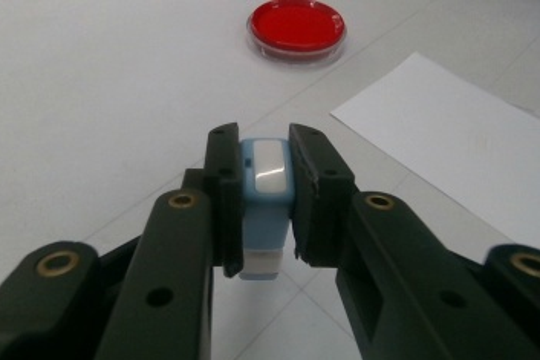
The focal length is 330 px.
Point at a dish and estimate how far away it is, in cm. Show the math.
Pixel: (296, 28)
Edges: (250, 30), (344, 30)
Span in the image = 344 - 250 = 94 px
Physical span ≈ 7.4 cm
Depth = focal length · physical span / span in the image = 330 · 7.4 / 94 = 26.0 cm
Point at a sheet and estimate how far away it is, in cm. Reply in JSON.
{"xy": [467, 153], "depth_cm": 20.4}
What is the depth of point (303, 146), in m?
0.099
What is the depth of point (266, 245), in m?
0.110
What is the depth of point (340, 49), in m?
0.267
